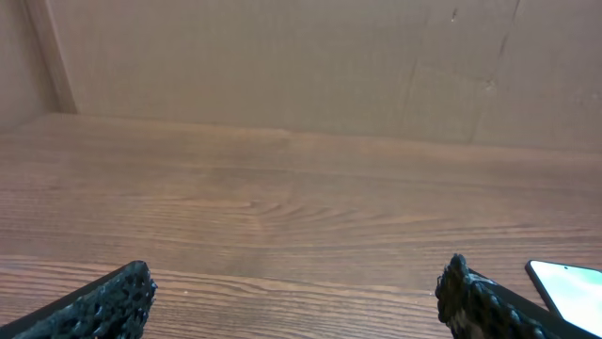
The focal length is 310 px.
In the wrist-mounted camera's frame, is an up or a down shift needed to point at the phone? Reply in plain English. Down, in its own frame.
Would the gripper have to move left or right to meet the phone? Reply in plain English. Right, no doubt.
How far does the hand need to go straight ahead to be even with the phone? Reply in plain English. Something like 15 centimeters.
